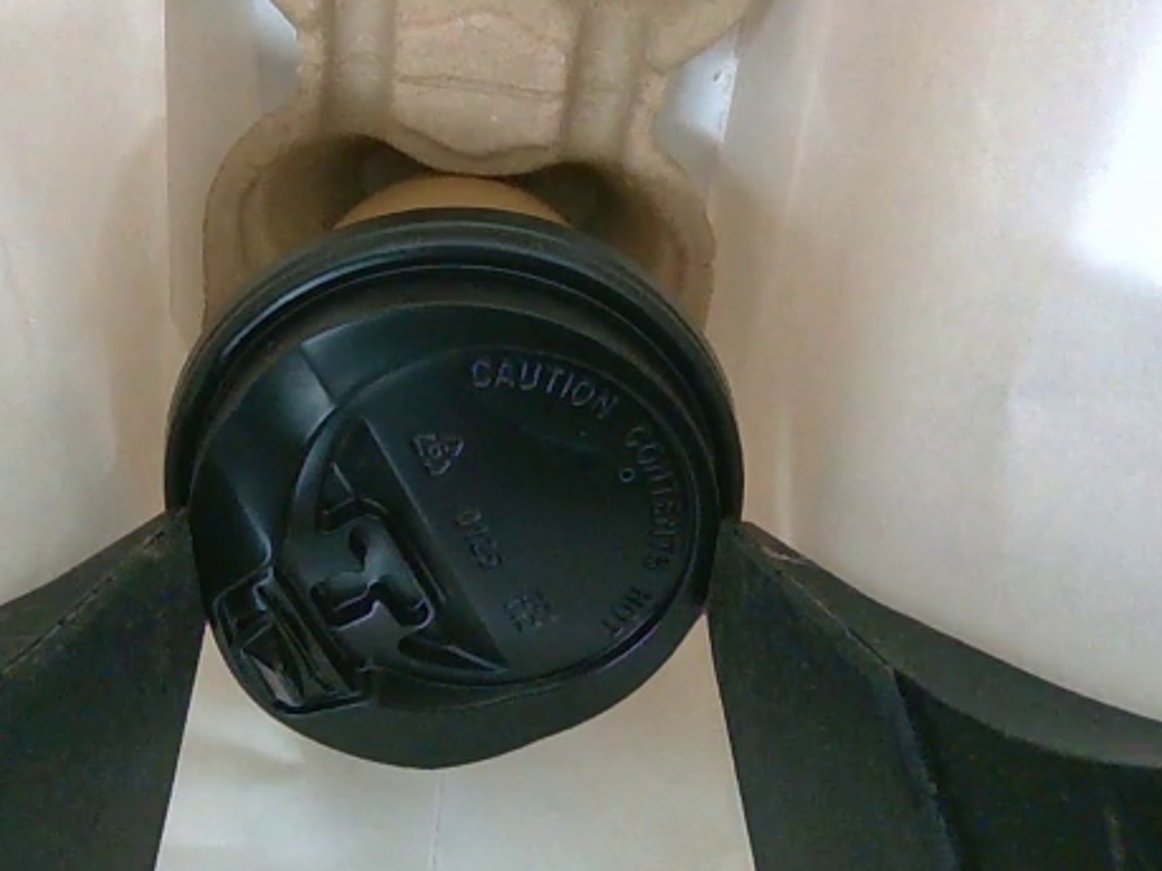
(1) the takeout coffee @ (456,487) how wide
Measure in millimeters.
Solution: 75 mm
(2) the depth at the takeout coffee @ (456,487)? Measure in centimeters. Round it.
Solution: 13 cm
